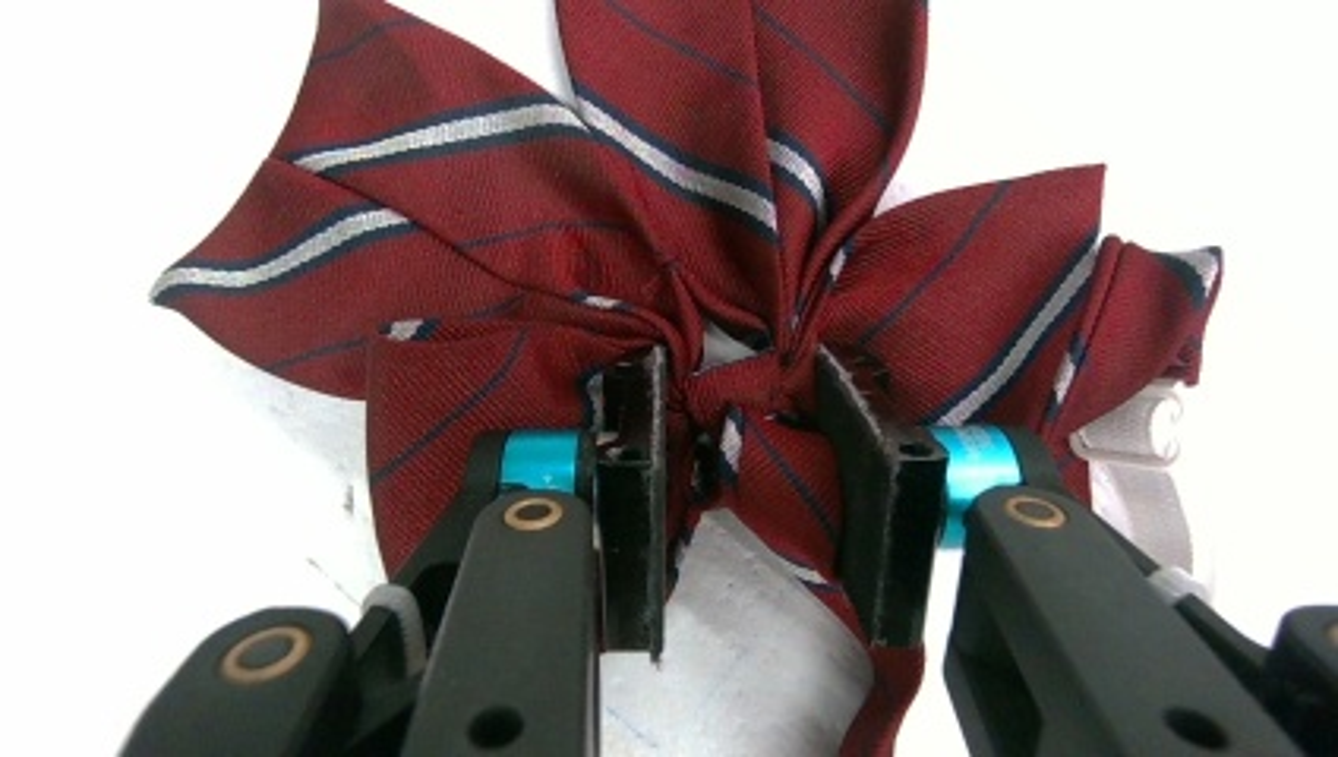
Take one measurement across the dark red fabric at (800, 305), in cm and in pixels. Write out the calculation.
Actual size ~ 14.9 cm
Endpoints: (218, 226), (1197, 359)
Size in the image = sqrt((1197 - 218)**2 + (359 - 226)**2) = 988 px
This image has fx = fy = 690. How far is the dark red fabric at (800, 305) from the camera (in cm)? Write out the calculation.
Depth = focal length * actual size / size in the image = 690 * 14.9 / 988 = 10.4 cm
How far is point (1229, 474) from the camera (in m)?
0.12
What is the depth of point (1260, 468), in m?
0.12
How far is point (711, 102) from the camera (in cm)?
9.6
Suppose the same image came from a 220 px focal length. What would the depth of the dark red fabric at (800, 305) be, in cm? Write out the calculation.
Depth = focal length * actual size / size in the image = 220 * 14.9 / 988 = 3.3 cm
